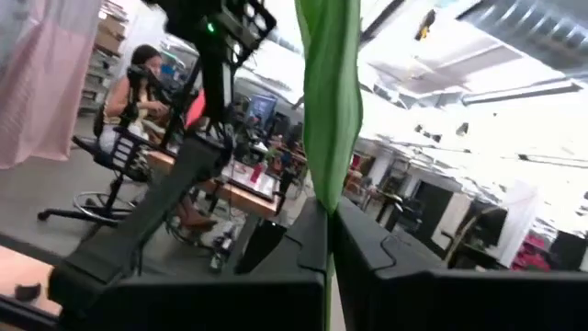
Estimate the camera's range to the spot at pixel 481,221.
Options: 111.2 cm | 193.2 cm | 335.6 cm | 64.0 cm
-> 335.6 cm
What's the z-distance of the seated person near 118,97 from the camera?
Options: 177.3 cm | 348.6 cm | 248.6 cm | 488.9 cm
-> 177.3 cm
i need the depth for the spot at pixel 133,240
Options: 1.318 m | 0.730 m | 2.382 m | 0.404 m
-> 0.404 m
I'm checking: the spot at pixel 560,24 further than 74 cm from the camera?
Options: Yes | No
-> Yes
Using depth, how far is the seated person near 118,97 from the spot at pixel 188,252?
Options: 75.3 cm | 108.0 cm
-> 108.0 cm
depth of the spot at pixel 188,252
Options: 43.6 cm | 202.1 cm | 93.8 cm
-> 202.1 cm
